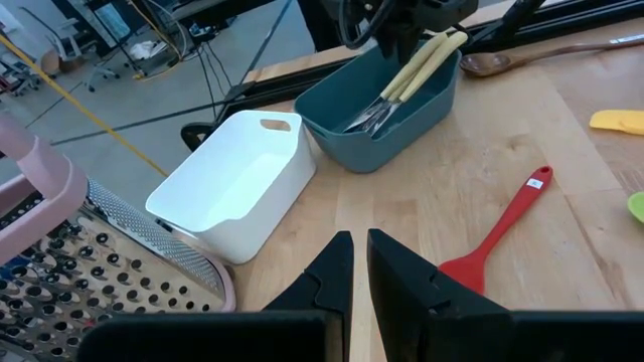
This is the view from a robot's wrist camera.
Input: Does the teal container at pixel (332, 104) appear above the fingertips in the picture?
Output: yes
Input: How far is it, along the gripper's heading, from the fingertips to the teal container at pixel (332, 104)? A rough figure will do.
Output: approximately 40 cm
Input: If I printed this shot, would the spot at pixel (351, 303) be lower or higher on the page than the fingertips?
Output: lower
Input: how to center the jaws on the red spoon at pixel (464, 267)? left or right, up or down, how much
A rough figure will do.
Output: right 11 cm, down 11 cm
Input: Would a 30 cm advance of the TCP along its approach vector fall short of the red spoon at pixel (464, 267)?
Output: no
